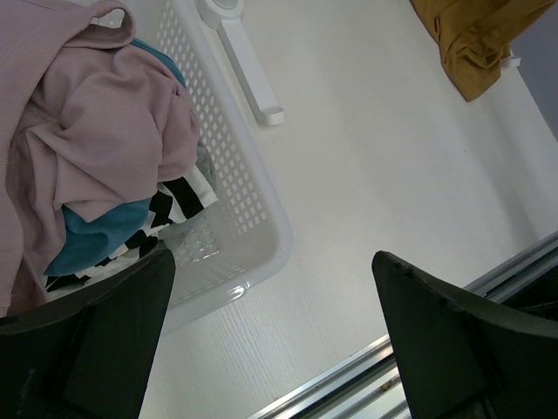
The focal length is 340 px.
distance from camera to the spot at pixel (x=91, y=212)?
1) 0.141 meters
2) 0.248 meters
2
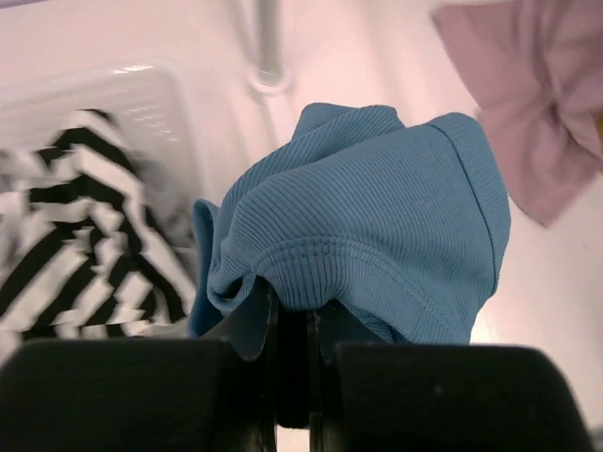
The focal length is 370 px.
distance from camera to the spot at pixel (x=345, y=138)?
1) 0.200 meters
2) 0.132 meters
2
